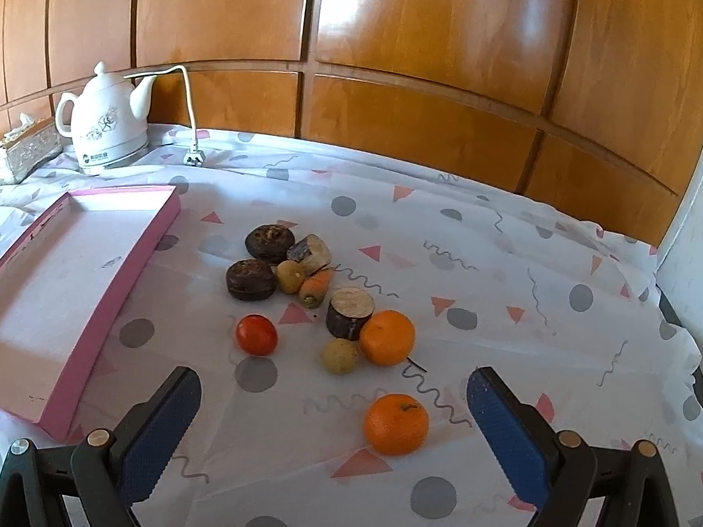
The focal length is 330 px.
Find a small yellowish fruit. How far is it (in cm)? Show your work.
Pixel: (341, 355)
Edges: (335, 374), (344, 340)
Apparent span = sqrt((344 - 335)^2 + (374 - 340)^2) = 35 px
Actual span: about 2.5 cm
Distance from the camera = focal length * actual span / apparent span = 330 * 2.5 / 35 = 23.6 cm
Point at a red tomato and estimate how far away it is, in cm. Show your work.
Pixel: (256, 334)
Edges: (234, 335), (278, 335)
Apparent span = 278 - 234 = 44 px
Actual span: about 3.2 cm
Distance from the camera = focal length * actual span / apparent span = 330 * 3.2 / 44 = 24.0 cm
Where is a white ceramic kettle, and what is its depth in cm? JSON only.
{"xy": [105, 121], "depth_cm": 40.6}
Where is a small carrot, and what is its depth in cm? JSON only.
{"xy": [315, 284], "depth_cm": 27.7}
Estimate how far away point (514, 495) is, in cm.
15.9
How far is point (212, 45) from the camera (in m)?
0.443
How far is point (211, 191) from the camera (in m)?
0.398
